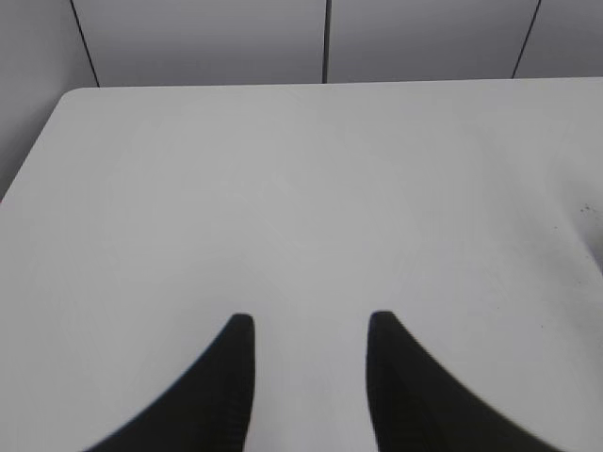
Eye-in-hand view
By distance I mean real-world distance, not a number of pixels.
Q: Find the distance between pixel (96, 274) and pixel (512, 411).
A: about 314 mm
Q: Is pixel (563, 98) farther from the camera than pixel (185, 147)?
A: yes
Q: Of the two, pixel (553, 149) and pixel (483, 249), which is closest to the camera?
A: pixel (483, 249)
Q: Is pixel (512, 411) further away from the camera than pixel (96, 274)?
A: no
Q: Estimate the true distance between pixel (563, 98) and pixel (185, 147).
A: about 475 mm
